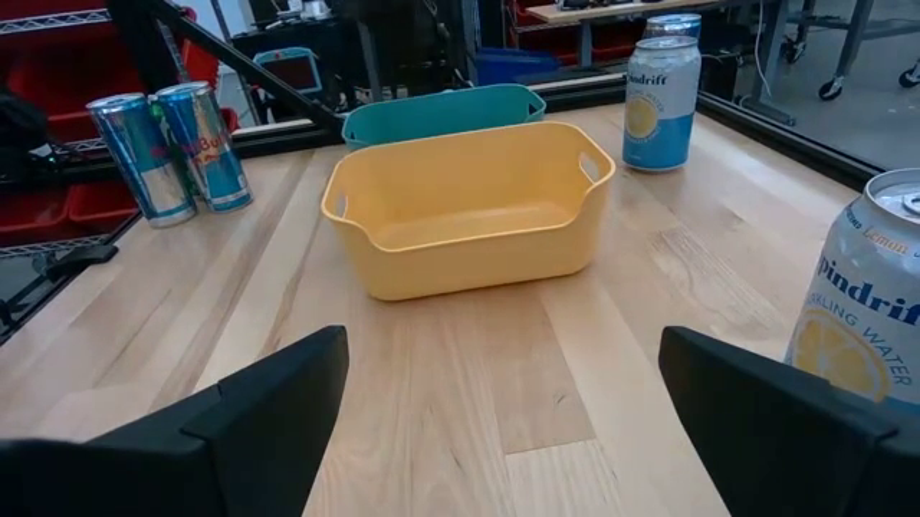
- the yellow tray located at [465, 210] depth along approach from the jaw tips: 32.9 cm.
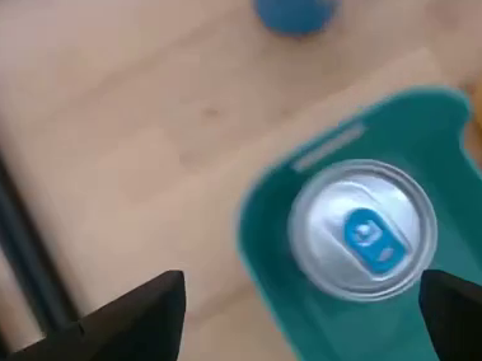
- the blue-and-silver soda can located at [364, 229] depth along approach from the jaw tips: 4.3 cm.
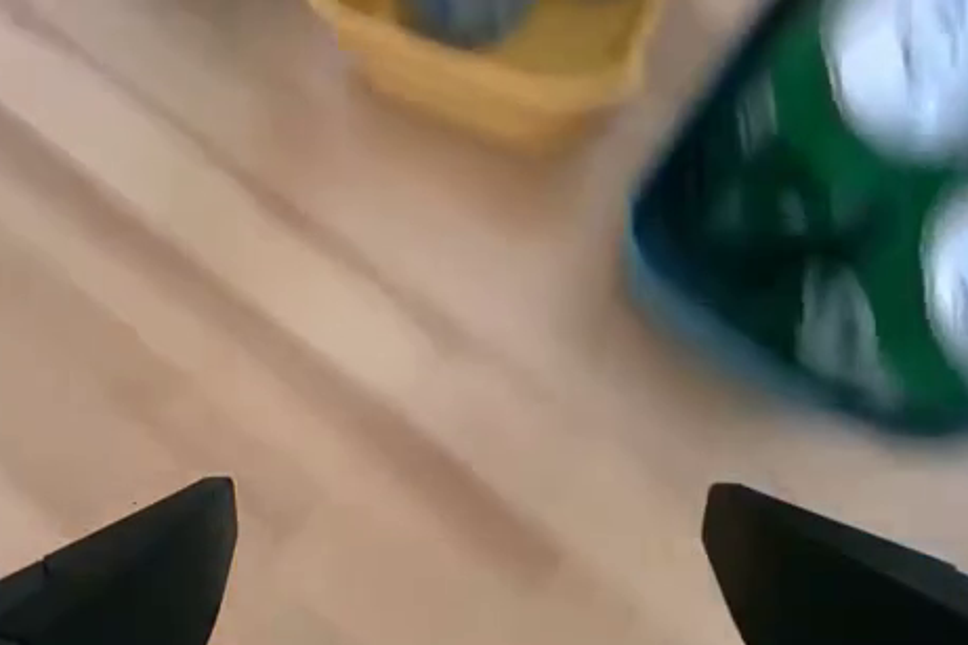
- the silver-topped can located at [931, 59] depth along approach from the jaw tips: 10.3 cm.
